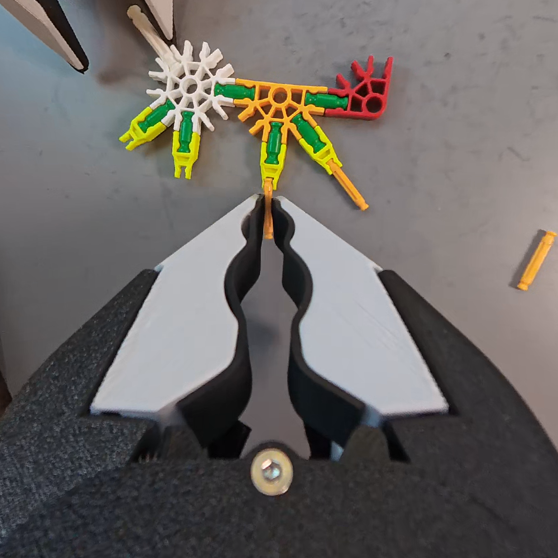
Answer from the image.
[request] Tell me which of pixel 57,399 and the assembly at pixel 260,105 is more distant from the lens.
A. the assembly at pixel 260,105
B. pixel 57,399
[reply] A. the assembly at pixel 260,105
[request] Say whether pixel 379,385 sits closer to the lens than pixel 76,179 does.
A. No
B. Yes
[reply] B. Yes
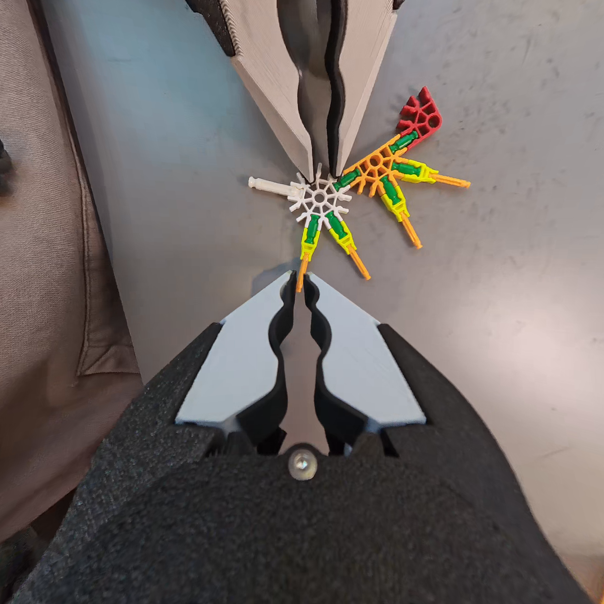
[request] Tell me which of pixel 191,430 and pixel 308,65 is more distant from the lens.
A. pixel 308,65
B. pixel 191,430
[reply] A. pixel 308,65
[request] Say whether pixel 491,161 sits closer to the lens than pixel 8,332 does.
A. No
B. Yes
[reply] A. No
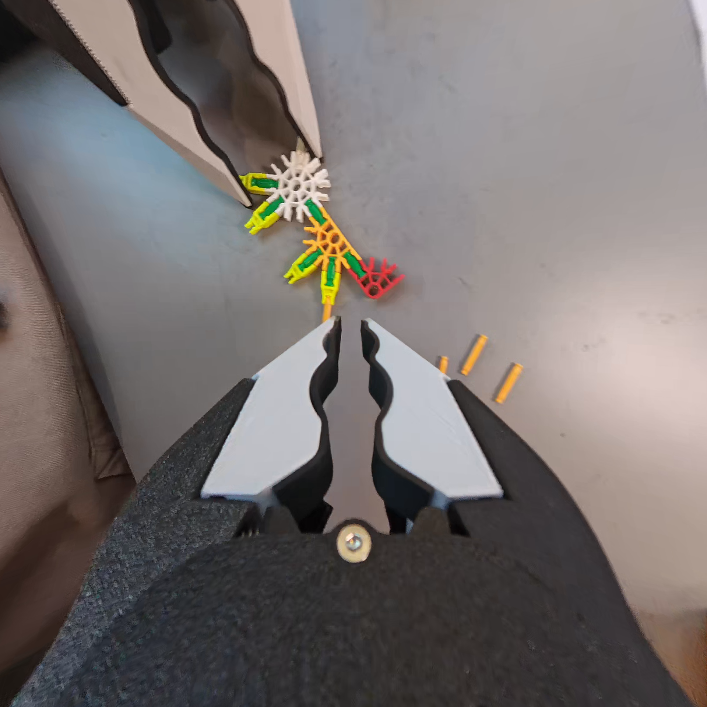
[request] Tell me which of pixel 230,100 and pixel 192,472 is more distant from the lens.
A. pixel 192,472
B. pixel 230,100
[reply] B. pixel 230,100
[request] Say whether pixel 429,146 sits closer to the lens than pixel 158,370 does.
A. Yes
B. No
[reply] A. Yes
